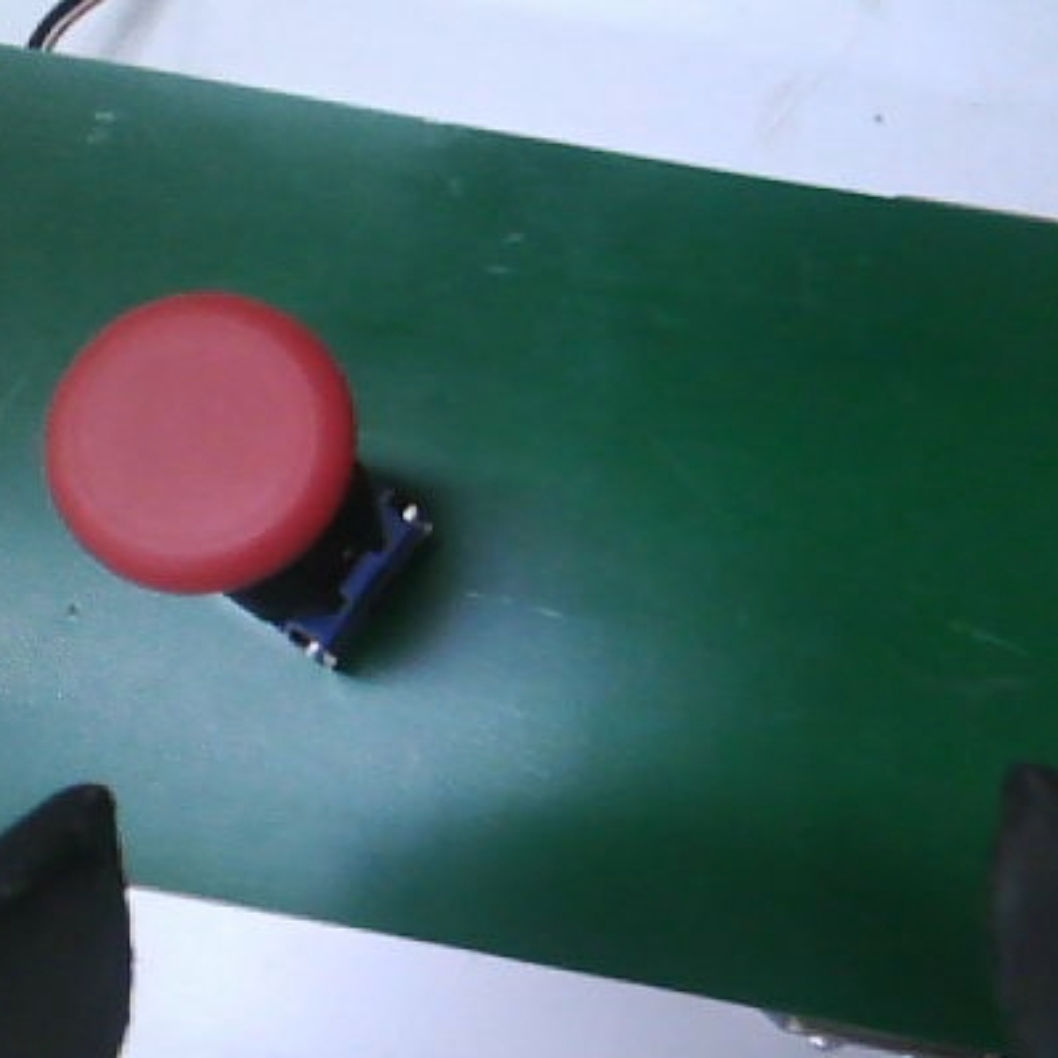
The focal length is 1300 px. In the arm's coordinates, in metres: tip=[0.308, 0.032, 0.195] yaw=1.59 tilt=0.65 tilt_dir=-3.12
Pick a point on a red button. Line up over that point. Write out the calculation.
Red button: pixel (200, 438)
Where the gripper would land: (587, 892)
Error right in the picture ≈ -0.042 m
Error up in the picture ≈ 0.049 m
Picture right, in the arm's axes = (cos(yaw), sin(yaw)) = (cos(1.59), sin(1.59)) = (-0.019, 1.000)
Picture up, in the arm's axes = (-sin(yaw), cos(yaw)) = (-1.000, -0.019)
Move = error right × picture right + error up × picture up = -0.042 × (-0.019, 1.000) + 0.049 × (-1.000, -0.019) = (-0.048, -0.043) m
Goal = tip + move = (0.308, 0.032) + (-0.048, -0.043) = (0.260, -0.011) m
Distance to move = √((-0.048)² + (-0.043)²) = 0.064 m
Lined up to begin with (within 0.02 m)? 0.064 ≥ 0.02, so no
